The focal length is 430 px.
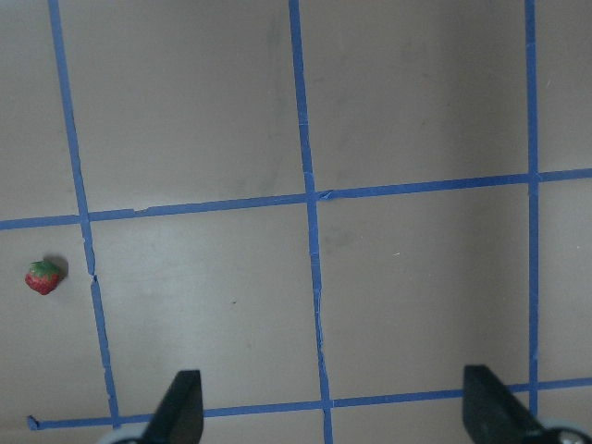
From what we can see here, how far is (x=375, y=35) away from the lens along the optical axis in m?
0.44

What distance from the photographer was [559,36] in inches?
17.15

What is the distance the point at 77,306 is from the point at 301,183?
281mm

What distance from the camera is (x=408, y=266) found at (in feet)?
1.53

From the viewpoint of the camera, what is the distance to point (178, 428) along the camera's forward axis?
117 millimetres

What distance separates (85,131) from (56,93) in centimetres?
4.8

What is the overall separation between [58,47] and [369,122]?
329 millimetres

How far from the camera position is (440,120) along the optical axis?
448 mm

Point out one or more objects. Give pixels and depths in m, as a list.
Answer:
- small strawberry [44, 277]: 0.443 m

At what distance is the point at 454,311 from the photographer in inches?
18.67

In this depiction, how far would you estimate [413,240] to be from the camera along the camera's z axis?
464 mm

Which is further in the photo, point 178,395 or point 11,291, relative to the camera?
point 11,291

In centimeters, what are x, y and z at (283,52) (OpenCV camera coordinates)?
(-1.4, -17.5, 43.9)

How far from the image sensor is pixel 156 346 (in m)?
0.48

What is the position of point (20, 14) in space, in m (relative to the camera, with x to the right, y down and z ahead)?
(-0.282, -0.214, 0.434)

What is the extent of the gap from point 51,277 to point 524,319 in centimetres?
51.2

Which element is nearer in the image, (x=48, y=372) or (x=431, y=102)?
(x=431, y=102)

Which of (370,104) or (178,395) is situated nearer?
(178,395)
